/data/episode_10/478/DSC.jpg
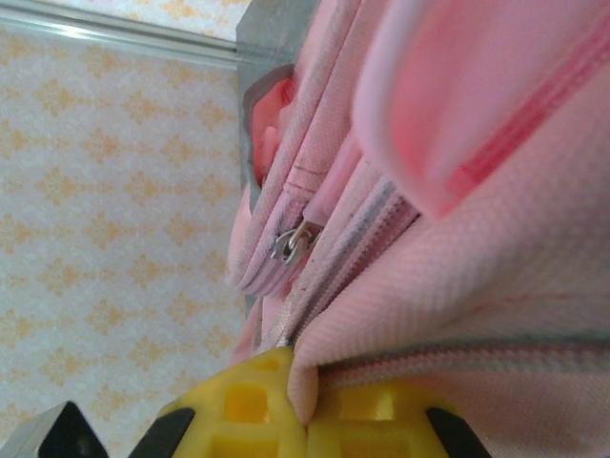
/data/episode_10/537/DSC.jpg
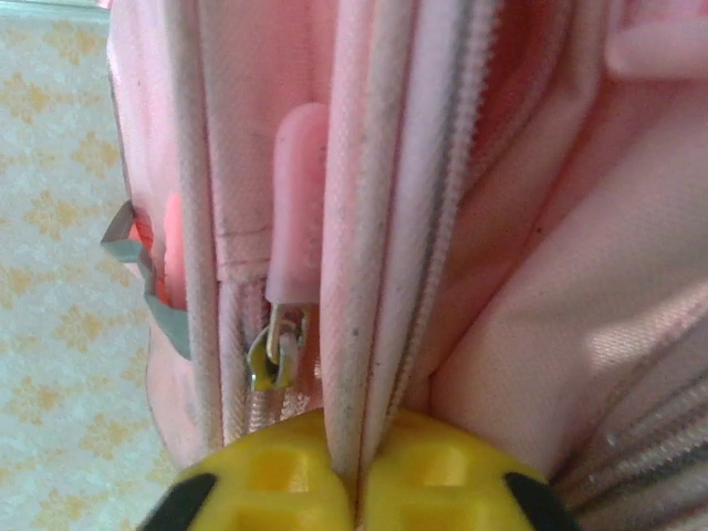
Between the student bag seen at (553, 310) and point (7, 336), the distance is 61.6 cm.
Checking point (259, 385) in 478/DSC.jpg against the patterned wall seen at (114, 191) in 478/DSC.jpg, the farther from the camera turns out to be the patterned wall seen at (114, 191) in 478/DSC.jpg.
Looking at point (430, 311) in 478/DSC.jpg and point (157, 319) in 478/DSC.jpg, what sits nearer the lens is point (430, 311) in 478/DSC.jpg.
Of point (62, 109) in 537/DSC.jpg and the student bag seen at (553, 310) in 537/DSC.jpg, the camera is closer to the student bag seen at (553, 310) in 537/DSC.jpg.
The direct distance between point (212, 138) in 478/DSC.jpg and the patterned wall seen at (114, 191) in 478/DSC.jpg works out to 19.4 cm.
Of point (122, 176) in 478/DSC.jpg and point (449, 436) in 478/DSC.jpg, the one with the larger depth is point (122, 176) in 478/DSC.jpg.
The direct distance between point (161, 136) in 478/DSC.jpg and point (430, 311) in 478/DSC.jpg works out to 68.1 cm.
